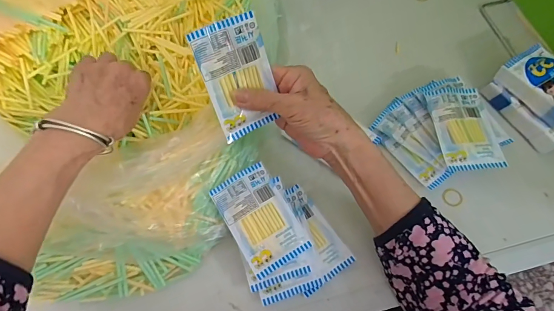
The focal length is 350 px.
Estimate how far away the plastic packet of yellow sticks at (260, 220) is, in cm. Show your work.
Endpoints: (232, 175), (285, 263)
Real span ≈ 10.8 cm
Apparent span = √((285 − 232)² + (263 − 175)²) = 103 px
Depth = focal length × real span ÷ apparent span = 350 × 10.8 ÷ 103 = 36.7 cm
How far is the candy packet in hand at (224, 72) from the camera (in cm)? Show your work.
Endpoints: (218, 21), (260, 127)
Real span ≈ 10.6 cm
Apparent span = √((260 − 218)² + (127 − 21)²) = 114 px
Depth = focal length × real span ÷ apparent span = 350 × 10.6 ÷ 114 = 32.5 cm
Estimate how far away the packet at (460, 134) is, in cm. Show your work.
Endpoints: (450, 87), (477, 169)
Real span ≈ 10.1 cm
Apparent span = √((477 − 450)² + (169 − 87)²) = 86 px
Depth = focal length × real span ÷ apparent span = 350 × 10.1 ÷ 86 = 41.1 cm
